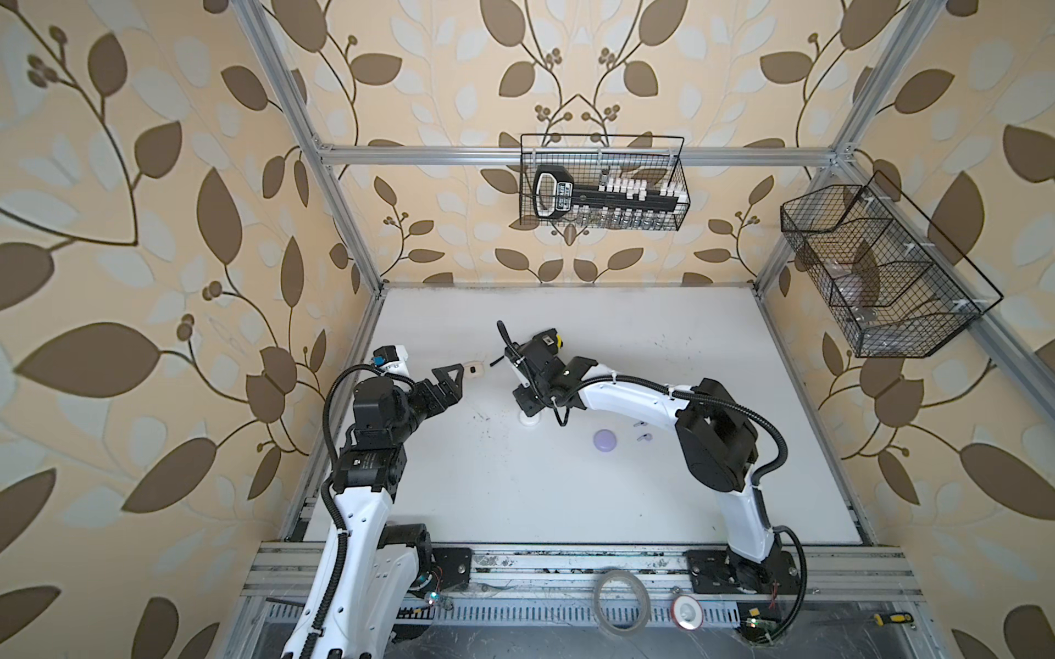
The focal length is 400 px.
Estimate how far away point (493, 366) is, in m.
1.037
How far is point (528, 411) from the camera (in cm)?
82.2
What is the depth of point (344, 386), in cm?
106.6
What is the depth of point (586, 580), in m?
0.745
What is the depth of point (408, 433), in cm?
64.2
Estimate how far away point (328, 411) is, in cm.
67.0
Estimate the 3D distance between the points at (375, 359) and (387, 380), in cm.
9.6
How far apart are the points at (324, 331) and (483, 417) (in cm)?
45.3
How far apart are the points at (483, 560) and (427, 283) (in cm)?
79.9
